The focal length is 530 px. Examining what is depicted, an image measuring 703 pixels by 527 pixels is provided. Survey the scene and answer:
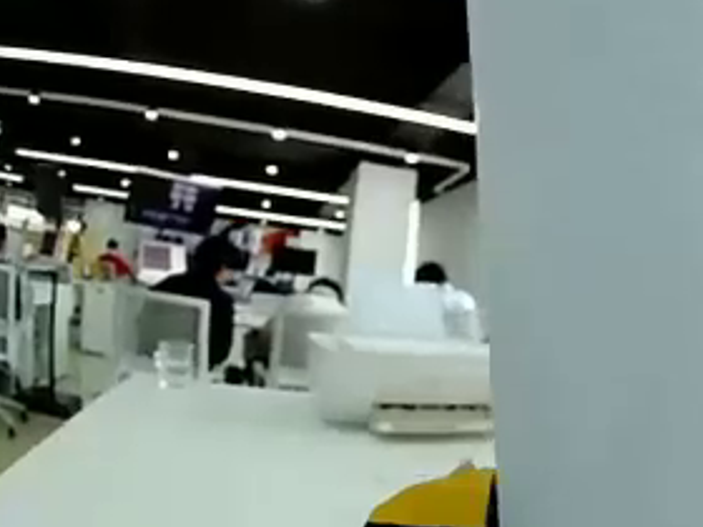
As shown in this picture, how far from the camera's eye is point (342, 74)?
4.45m

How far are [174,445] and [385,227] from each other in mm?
5726

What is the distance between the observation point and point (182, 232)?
3.31 meters

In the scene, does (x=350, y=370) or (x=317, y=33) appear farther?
(x=317, y=33)

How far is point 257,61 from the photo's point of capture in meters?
4.30

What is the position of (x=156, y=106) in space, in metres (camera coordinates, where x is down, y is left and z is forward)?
(-1.616, 2.213, 5.353)

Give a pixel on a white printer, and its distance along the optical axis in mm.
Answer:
[400,375], 937 mm

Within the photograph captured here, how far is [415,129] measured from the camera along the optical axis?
5784 mm

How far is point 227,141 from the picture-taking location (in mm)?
6345

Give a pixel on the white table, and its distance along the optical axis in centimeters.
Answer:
(149, 503), 46.9 centimeters

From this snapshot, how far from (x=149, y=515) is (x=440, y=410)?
0.65 m

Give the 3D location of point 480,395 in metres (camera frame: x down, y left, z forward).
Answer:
(0.259, -0.243, 0.987)

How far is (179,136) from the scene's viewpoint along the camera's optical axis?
6.33 meters

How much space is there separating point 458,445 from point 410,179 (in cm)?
581.3

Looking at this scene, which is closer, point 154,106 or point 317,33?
point 317,33

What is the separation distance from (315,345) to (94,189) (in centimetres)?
647.9

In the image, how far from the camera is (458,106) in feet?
15.28

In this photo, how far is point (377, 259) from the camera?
6.26 meters
